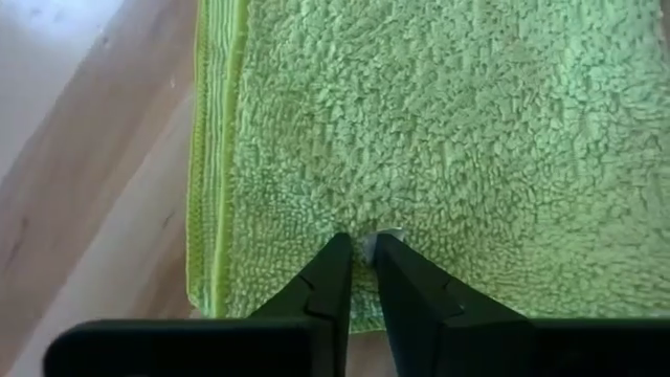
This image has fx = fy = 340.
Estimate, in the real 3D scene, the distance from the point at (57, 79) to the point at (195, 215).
0.075 m.
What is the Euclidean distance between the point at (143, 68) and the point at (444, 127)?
0.109 m.
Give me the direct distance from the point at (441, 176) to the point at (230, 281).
0.077 m.
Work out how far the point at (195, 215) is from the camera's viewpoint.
0.112 m.
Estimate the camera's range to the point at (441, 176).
0.113 m.
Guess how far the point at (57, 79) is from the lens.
0.123 m.
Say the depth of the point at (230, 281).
0.108 m.
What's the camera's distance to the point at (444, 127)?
0.115 m.
